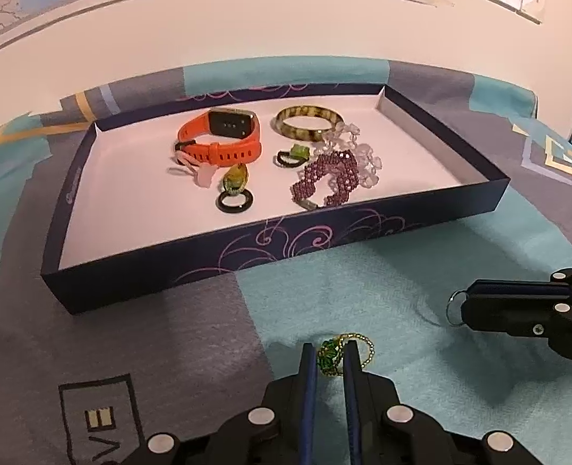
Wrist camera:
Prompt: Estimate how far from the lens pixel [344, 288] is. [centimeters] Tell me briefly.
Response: Pixel [344, 288] sits 16.1 centimeters from the camera.

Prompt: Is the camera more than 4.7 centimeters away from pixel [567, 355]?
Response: Yes

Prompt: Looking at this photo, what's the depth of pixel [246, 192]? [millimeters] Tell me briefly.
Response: The distance between the lens and pixel [246, 192] is 208 millimeters.

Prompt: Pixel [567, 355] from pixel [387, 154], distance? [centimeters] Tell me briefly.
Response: The distance of pixel [567, 355] from pixel [387, 154] is about 21.1 centimeters.

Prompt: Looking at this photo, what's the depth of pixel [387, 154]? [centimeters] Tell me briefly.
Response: The z-distance from the camera to pixel [387, 154] is 26.1 centimeters.

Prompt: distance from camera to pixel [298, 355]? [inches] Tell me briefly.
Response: Looking through the camera, pixel [298, 355] is about 5.3 inches away.

